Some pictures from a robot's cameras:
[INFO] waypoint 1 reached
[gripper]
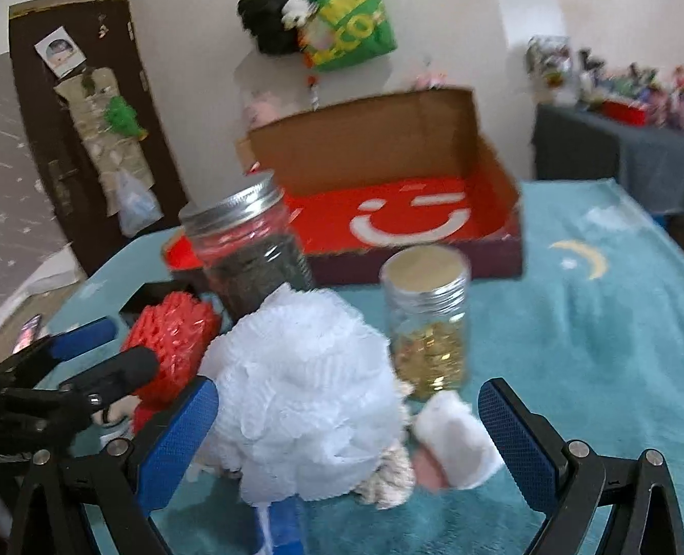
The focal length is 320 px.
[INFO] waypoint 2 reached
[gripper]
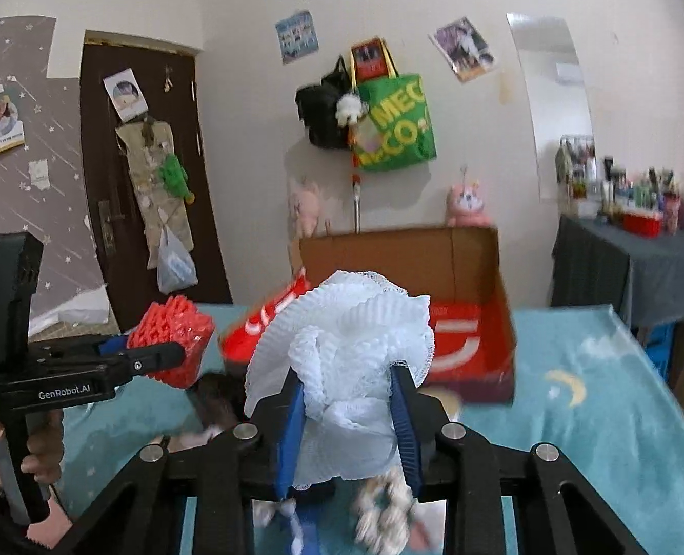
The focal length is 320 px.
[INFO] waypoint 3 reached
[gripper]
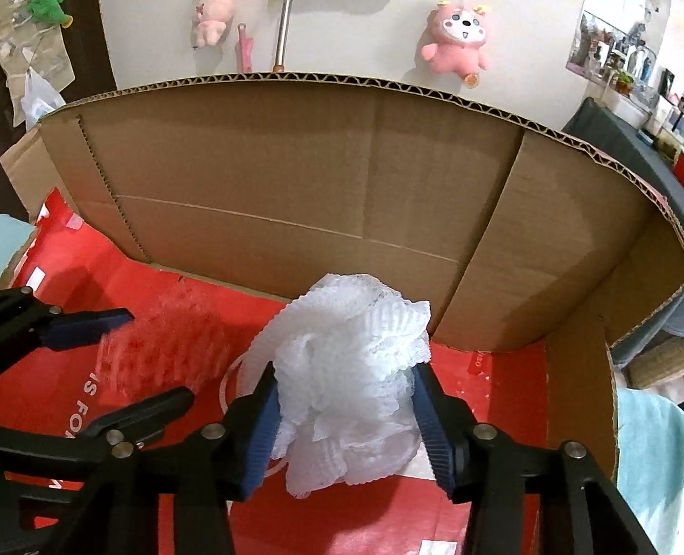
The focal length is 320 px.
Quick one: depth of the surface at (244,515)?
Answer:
12.0 cm
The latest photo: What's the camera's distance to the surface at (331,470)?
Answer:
10.0 cm
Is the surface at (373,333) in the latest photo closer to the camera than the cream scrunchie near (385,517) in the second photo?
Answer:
yes
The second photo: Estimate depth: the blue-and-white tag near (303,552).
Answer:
14.8 cm
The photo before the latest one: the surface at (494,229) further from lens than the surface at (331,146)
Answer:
no
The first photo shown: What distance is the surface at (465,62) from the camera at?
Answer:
96.2 cm
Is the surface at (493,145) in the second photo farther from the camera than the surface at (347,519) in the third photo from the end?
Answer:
yes
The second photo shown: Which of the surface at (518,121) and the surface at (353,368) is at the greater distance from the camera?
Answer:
the surface at (518,121)
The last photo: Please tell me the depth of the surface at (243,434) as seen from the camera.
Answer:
7.4 cm
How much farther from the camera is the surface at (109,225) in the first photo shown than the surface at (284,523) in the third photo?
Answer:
105.5 cm
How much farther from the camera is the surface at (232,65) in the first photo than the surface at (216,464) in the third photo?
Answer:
112.4 cm
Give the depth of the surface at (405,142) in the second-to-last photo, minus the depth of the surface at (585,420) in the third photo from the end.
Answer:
98.5 cm
